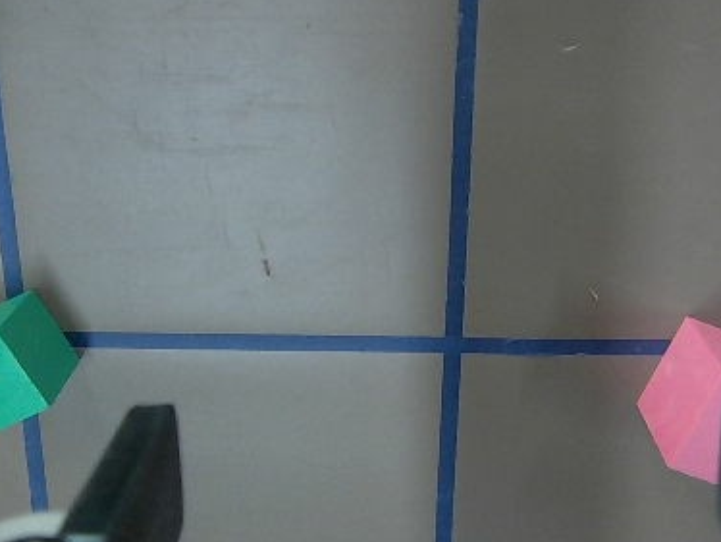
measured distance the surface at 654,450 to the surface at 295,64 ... 30.0 cm
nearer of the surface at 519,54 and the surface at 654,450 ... the surface at 519,54
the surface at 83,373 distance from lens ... 51.9 cm
